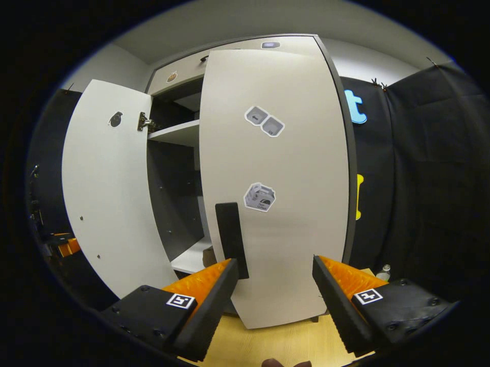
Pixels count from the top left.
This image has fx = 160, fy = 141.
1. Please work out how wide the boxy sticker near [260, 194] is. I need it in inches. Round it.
2 in
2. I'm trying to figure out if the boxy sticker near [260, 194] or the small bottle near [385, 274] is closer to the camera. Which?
the boxy sticker
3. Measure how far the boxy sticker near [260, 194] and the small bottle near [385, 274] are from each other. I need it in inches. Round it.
26 in
